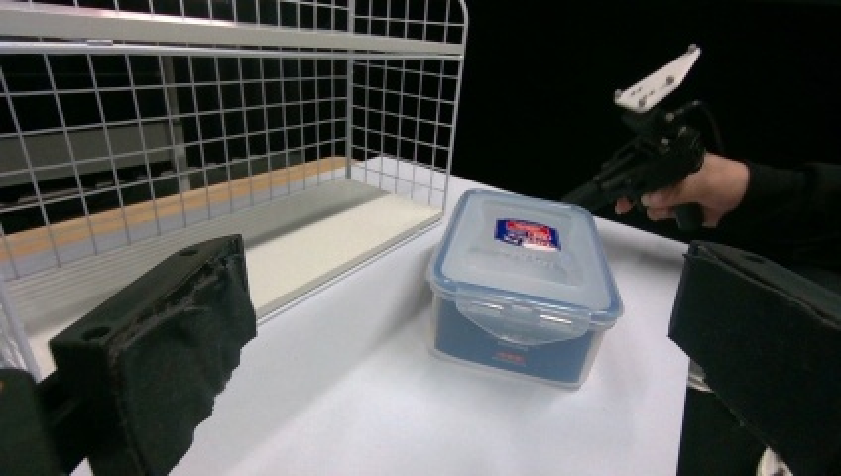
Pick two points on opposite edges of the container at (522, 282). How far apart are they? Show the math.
Physical size: about 12.5 cm
Edges: (432, 263), (621, 309)
Apparent size = sqrt((621 - 432)^2 + (309 - 263)^2) = 195 px
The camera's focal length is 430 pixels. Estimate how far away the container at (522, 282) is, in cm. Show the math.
Depth = focal length * physical size / apparent size = 430 * 12.5 / 195 = 27.6 cm
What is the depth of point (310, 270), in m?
0.37
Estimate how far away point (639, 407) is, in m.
0.28
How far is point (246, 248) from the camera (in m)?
0.39
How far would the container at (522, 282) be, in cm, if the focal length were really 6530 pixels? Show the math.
Depth = focal length * physical size / apparent size = 6530 * 12.5 / 195 = 418.6 cm
